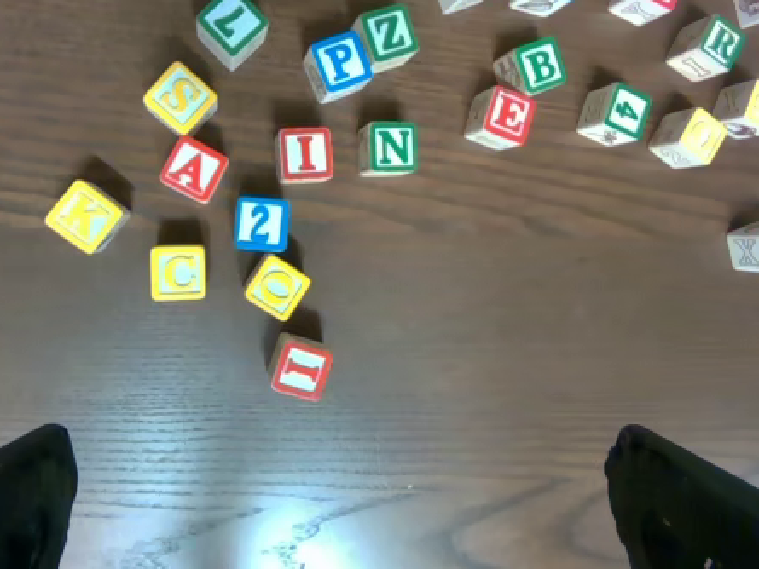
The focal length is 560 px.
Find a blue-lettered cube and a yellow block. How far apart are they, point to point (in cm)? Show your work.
Blue-lettered cube: at (335, 63), depth: about 32.2 cm
Yellow block: at (277, 287), depth: about 32.3 cm
Offset across the image: about 13.4 cm
Depth offset = 32.3 - 32.2 = 0.1 cm
Total distance = sqrt(offset across the image^2 + depth offset^2) = sqrt(13.4^2 + 0.1^2) = 13.4 cm
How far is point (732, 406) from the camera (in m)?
0.433
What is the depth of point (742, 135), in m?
0.408
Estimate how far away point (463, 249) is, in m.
0.378
